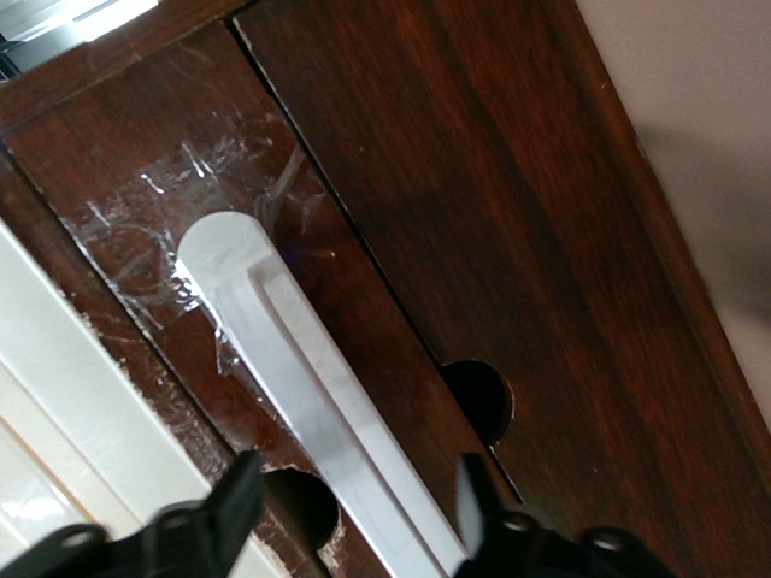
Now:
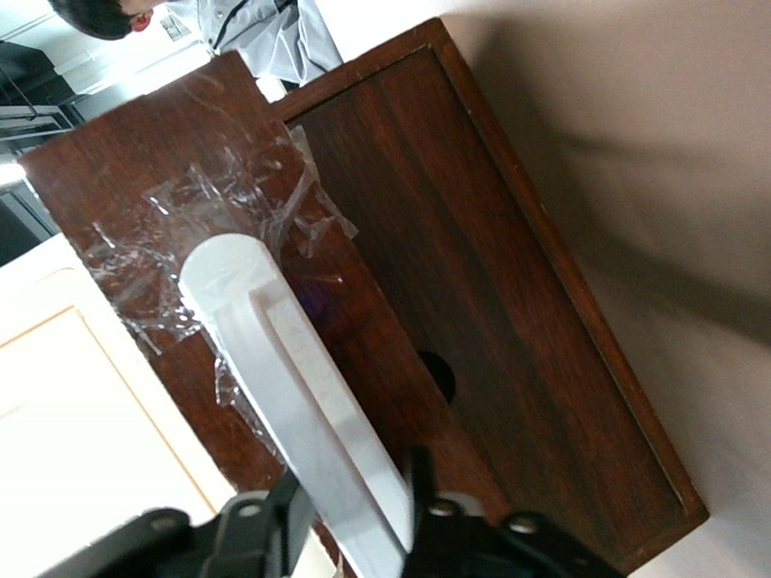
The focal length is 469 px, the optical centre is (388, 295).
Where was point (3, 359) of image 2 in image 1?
out of view
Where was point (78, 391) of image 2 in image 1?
out of view
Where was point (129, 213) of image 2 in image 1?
moved
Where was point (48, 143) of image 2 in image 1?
moved
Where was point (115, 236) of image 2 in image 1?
moved
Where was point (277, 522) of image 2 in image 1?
on the gripper
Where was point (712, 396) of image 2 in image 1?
out of view
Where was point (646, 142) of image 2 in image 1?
out of view
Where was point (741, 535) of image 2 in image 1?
out of view
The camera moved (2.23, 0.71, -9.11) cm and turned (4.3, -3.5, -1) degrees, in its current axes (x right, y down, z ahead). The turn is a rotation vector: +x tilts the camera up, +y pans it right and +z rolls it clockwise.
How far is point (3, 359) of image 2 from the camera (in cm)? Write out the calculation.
Same point in image 1: out of view, so can't triangulate
Depth by eye ≈ 25.5 cm
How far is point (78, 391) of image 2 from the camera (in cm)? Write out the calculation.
Same point in image 1: out of view, so can't triangulate
Depth by eye ≈ 26.3 cm
